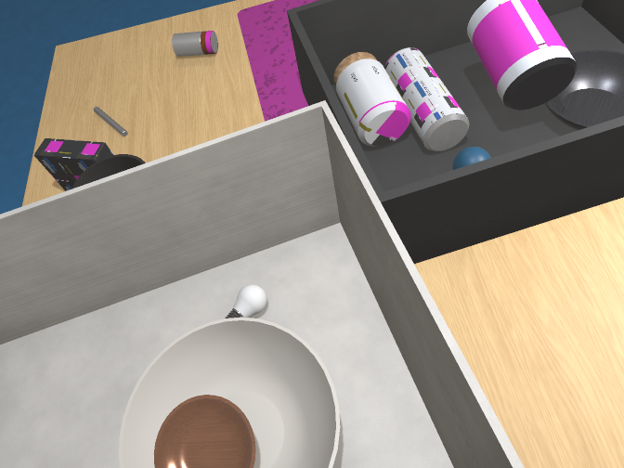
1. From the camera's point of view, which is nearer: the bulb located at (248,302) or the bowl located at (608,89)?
The bulb.
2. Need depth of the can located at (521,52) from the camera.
498 mm.
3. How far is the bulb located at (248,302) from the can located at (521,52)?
364 mm.
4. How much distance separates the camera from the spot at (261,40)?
748 mm.
